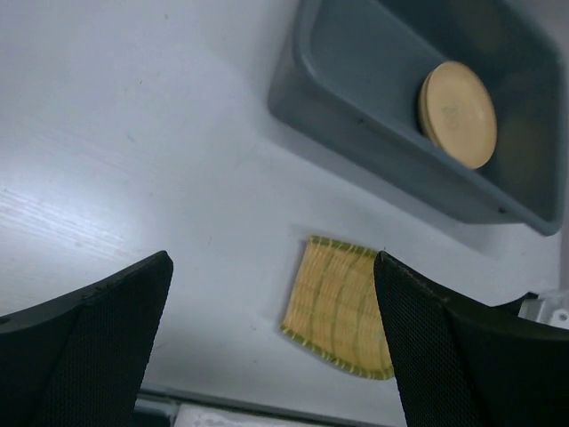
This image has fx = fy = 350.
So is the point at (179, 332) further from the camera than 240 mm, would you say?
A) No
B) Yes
B
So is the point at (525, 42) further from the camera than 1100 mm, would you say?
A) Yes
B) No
B
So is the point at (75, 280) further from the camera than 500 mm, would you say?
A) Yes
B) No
B
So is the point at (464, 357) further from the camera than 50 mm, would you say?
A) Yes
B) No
A
